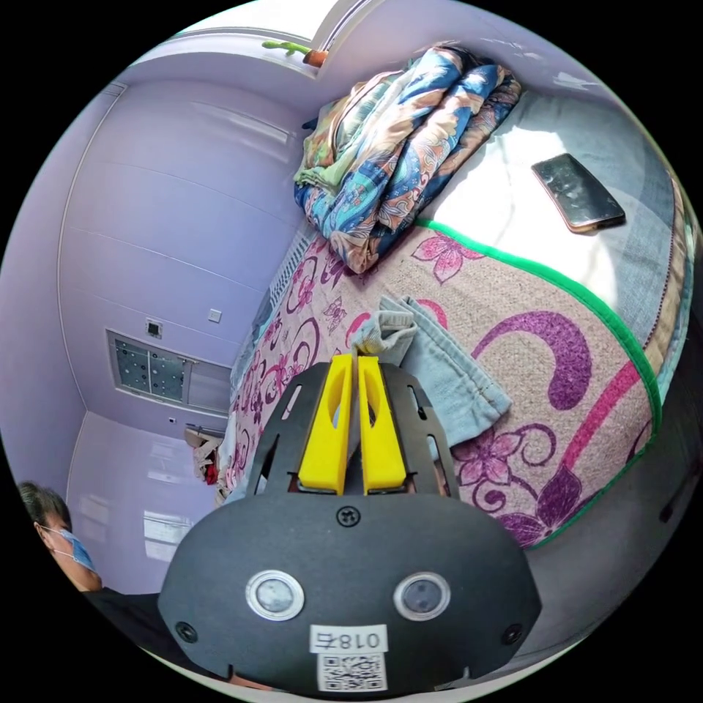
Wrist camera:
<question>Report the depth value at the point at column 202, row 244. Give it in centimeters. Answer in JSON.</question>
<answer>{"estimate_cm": 110.1}</answer>
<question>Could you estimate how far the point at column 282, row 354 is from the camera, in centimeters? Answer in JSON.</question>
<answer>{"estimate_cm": 73.2}</answer>
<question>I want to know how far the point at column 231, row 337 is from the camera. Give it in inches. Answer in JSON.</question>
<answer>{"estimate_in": 65.2}</answer>
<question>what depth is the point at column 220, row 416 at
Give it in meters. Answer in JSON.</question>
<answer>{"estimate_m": 2.213}</answer>
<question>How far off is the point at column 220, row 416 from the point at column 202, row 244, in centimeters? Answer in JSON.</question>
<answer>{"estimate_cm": 199.3}</answer>
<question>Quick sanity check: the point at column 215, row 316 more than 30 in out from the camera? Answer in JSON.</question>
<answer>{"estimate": true}</answer>
